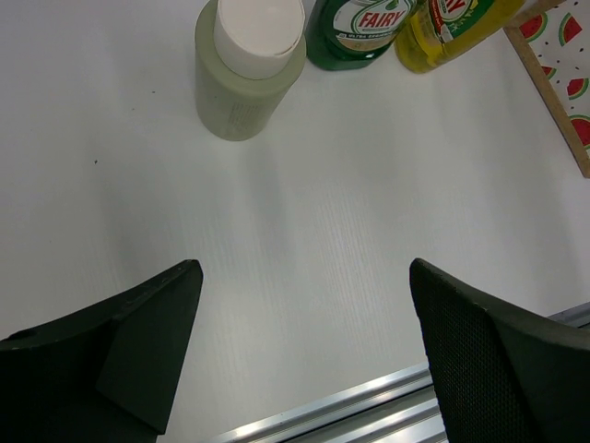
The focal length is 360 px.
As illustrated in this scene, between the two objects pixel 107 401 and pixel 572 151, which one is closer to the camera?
pixel 107 401

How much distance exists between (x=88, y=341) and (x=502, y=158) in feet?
1.50

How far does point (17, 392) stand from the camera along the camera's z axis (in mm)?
60

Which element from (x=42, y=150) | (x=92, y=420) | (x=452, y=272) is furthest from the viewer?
(x=452, y=272)

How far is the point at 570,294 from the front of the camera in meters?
0.44

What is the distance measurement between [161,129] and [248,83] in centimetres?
13.5

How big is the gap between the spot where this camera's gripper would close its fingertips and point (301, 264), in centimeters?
20.2

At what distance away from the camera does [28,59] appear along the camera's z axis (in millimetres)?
292

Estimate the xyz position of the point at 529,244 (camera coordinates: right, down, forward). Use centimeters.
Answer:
(27.5, 2.6, 42.6)

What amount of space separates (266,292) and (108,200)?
0.527ft

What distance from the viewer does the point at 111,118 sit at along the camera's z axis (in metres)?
0.31

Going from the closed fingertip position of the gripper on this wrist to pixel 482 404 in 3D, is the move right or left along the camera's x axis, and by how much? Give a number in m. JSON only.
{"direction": "right", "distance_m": 0.043}

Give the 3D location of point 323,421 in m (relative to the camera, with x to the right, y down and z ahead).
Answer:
(0.023, 0.196, 0.351)

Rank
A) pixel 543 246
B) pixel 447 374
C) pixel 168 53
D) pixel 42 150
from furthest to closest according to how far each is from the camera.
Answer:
pixel 543 246 → pixel 168 53 → pixel 42 150 → pixel 447 374

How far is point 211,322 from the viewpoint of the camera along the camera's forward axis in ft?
1.07

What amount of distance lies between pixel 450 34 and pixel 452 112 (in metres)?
0.10

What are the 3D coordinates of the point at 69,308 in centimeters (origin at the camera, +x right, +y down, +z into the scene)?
(-19.0, 7.1, 29.5)

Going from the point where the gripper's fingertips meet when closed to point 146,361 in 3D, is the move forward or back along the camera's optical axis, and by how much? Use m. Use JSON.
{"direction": "back", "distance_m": 0.047}

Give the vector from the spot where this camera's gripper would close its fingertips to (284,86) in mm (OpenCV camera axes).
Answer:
(-11, -105, 77)

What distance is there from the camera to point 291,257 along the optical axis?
0.35 metres

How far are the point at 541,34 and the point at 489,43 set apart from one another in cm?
5.4

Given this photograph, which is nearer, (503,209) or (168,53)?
(168,53)

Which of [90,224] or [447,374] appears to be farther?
[90,224]

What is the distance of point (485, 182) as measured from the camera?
1.349 ft

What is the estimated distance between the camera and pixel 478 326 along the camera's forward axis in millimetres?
87

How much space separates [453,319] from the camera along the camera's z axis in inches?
4.05

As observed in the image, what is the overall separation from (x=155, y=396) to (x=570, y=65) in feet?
1.67
